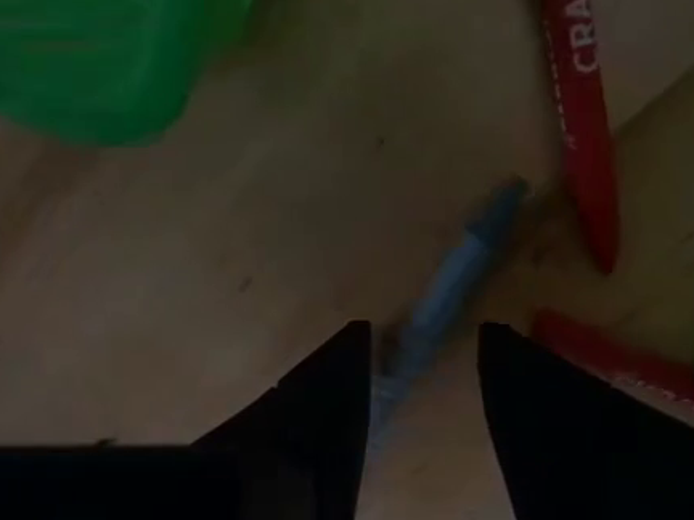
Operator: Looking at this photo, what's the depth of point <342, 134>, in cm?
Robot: I'd estimate 10.4 cm.
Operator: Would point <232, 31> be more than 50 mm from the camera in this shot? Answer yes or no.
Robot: yes
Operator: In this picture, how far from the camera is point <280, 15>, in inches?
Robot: 3.9 in from the camera.
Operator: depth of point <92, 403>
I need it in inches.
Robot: 5.0 in.
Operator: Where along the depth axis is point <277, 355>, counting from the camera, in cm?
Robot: 11.9 cm.
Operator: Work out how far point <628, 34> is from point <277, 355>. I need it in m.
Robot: Estimated: 0.097 m.
